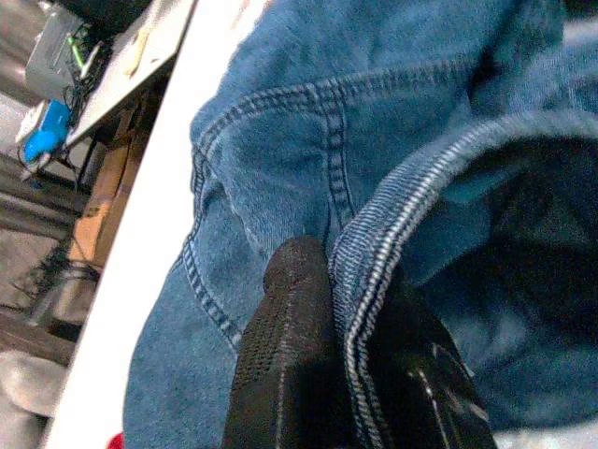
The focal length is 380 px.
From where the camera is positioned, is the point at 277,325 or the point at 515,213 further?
the point at 515,213

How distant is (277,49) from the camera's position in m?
0.14

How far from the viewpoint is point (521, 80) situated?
13.9 cm

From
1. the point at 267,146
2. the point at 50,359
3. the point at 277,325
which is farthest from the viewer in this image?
the point at 50,359

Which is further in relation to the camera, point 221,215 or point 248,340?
point 221,215

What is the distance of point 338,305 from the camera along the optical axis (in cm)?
6.6

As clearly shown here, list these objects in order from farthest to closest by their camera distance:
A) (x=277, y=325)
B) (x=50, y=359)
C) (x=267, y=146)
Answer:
(x=50, y=359) → (x=267, y=146) → (x=277, y=325)

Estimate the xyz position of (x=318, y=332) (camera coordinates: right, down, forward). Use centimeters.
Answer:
(0.3, 1.7, 5.9)

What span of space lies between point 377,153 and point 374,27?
0.05 metres

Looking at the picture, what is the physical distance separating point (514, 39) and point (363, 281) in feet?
0.45

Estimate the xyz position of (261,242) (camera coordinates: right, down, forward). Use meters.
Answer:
(-0.012, 0.006, 0.115)

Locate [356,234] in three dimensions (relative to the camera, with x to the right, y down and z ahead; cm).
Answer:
(1.0, 0.2, 7.0)

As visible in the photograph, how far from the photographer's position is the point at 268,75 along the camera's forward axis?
0.13 metres

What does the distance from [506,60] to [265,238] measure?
0.12 metres

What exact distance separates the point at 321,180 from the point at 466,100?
0.217 ft

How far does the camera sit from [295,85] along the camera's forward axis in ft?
0.44

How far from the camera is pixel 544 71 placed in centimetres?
13.4

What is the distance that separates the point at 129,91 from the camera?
841 mm

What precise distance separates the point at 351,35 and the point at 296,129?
0.05 metres

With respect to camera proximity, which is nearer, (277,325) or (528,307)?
(277,325)

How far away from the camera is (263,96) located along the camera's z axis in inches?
5.12

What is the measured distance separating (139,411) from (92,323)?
0.41 metres

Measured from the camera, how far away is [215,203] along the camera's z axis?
150mm
